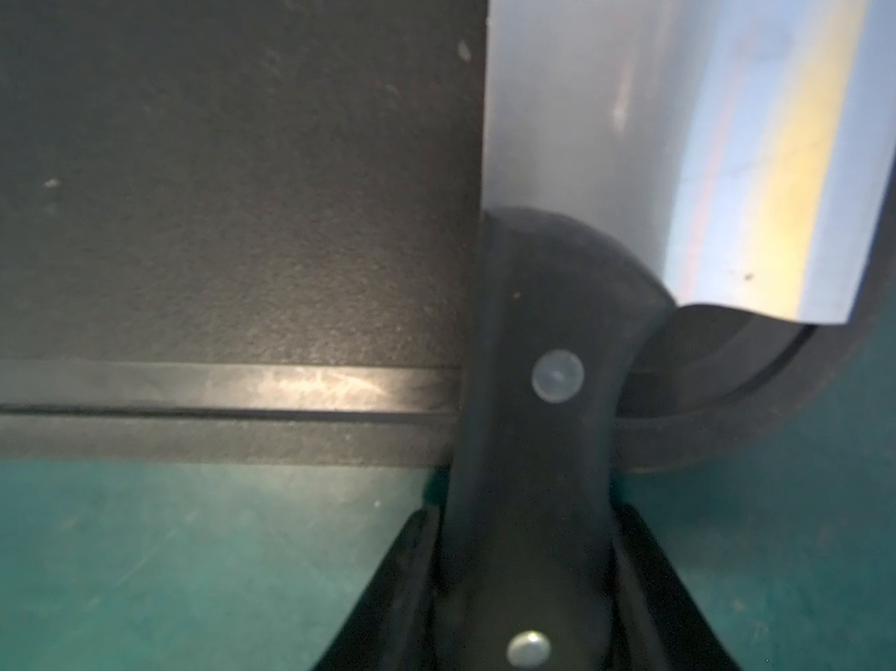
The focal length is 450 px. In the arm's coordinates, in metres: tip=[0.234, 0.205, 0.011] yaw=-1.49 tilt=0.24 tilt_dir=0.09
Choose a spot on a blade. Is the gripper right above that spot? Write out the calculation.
Blade: at (709, 42)
Going straight down, the gripper lands at: (527, 557)
Gap right in the picture ≈ 0.026 m
Gap up in the picture ≈ 0.092 m
Picture right, in the arm's axes = (cos(yaw), sin(yaw)) = (cos(-1.49), sin(-1.49)) = (0.081, -0.997)
Picture up, in the arm's axes = (-sin(yaw), cos(yaw)) = (0.997, 0.081)
Move = gap right × picture right + gap up × picture up = 0.026 × (0.081, -0.997) + 0.092 × (0.997, 0.081) = (0.094, -0.018) m
New position = tip + move = (0.234, 0.205) + (0.094, -0.018) = (0.328, 0.187) m
Length of the move = √(0.094² + (-0.018)²) = 0.096 m
Lined up (within 0.02 m)? 0.096 ≥ 0.02, so no
